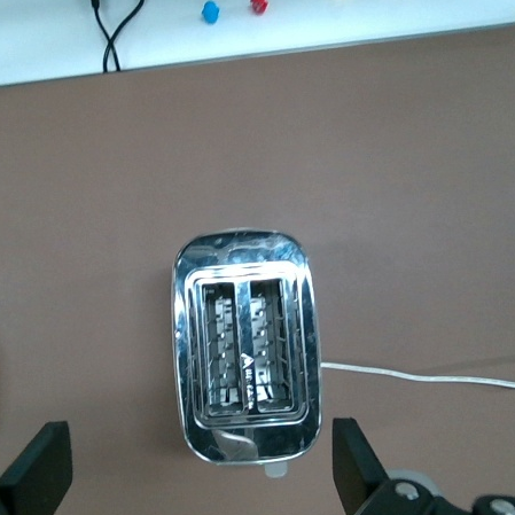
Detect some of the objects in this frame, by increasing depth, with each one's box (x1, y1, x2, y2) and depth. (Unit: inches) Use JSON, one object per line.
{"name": "silver toaster", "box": [172, 229, 321, 476], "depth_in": 18.4}
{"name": "blue push pin", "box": [202, 0, 220, 24], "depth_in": 26.7}

